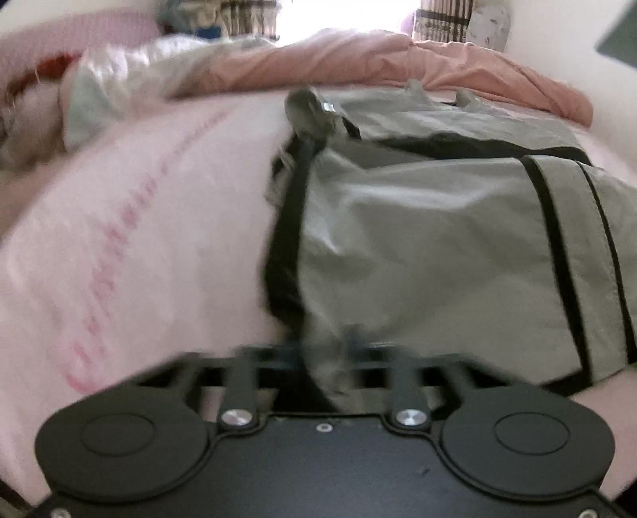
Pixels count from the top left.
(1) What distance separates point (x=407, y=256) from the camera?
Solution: Approx. 16.9 centimeters.
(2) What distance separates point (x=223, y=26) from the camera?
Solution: Approx. 158.2 centimeters.
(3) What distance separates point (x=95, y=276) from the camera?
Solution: Approx. 19.4 centimeters.
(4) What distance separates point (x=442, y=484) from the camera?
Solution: Approx. 4.0 centimeters.
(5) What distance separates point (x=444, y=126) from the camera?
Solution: Approx. 36.9 centimeters.
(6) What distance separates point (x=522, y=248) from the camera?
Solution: Approx. 17.1 centimeters.
